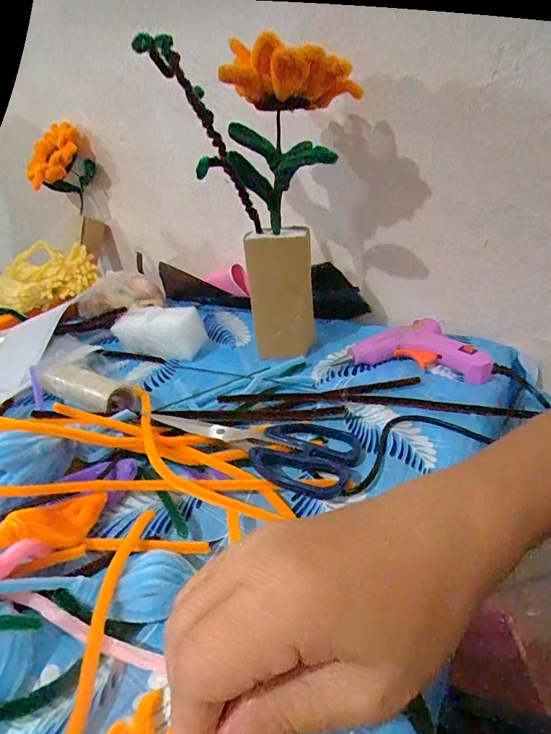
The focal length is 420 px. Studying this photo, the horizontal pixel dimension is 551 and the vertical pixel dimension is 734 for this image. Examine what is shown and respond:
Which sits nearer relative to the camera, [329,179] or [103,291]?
[329,179]

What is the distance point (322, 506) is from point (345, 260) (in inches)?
13.73

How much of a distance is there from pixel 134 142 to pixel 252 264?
376 millimetres

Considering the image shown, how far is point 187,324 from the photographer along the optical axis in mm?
495

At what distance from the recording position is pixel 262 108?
38.2 cm

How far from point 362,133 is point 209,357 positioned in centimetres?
30.1

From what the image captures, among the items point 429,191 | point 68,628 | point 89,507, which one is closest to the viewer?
point 68,628

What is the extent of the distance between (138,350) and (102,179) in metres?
0.403

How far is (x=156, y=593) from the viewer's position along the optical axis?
0.225 m

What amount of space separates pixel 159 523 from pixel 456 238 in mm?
411

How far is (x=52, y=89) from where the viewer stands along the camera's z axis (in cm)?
70.5

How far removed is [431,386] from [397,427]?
0.073 meters

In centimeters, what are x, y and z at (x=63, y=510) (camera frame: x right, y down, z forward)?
(-14.4, 9.8, 28.7)

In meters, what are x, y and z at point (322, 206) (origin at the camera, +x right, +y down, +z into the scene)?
(0.058, -0.197, 0.518)

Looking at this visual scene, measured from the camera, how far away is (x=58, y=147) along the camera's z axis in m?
0.682

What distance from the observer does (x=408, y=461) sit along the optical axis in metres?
0.307

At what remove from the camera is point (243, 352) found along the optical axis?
49.6 centimetres

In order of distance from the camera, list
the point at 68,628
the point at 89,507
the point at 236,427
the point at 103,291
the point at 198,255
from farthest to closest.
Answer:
1. the point at 198,255
2. the point at 103,291
3. the point at 236,427
4. the point at 89,507
5. the point at 68,628

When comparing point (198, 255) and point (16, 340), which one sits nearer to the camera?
point (16, 340)

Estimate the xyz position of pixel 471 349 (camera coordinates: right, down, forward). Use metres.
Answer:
(0.181, -0.016, 0.390)

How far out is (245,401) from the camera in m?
0.384

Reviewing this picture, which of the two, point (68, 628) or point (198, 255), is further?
point (198, 255)

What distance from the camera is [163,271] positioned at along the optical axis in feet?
2.118
